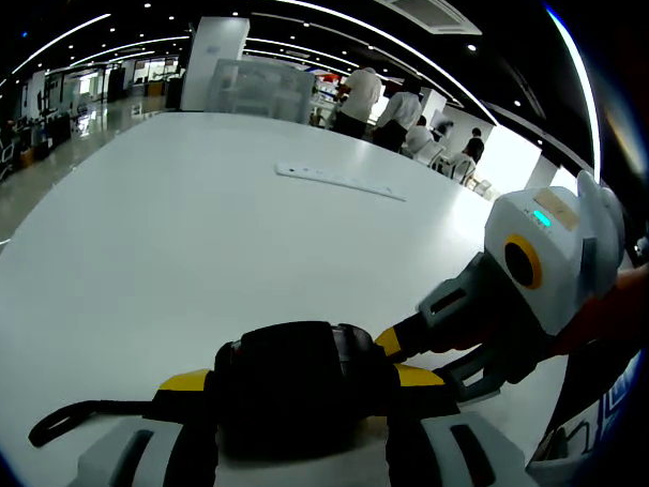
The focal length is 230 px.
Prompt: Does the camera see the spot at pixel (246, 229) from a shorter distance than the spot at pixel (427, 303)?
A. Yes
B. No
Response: B. No

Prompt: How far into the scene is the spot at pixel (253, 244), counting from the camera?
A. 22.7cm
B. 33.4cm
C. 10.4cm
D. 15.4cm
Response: A. 22.7cm

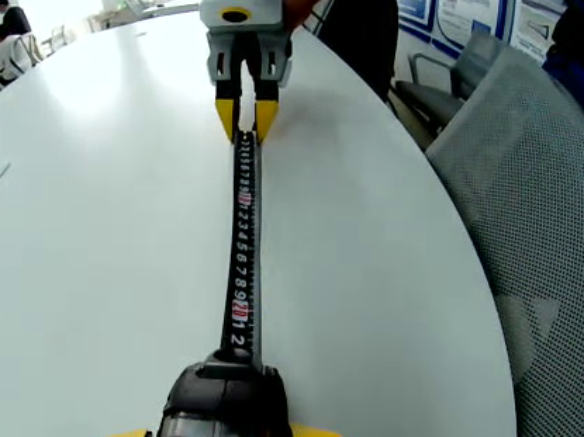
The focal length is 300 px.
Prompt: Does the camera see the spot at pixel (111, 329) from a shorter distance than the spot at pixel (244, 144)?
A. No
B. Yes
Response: B. Yes

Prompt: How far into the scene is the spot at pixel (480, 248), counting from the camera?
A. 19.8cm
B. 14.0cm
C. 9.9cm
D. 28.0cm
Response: D. 28.0cm

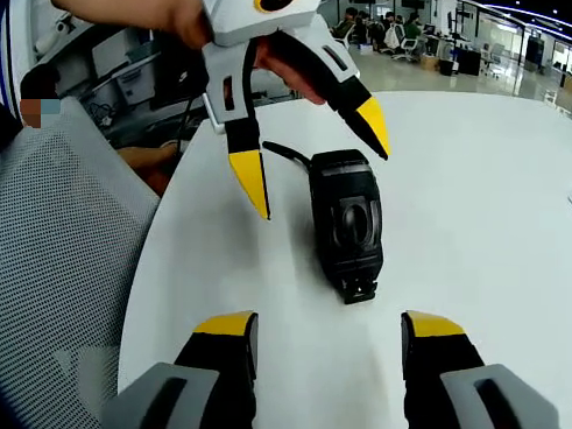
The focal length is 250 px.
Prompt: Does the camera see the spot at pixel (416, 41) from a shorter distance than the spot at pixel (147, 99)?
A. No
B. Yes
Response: A. No

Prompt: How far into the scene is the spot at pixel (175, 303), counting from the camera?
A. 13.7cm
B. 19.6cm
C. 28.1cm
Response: B. 19.6cm

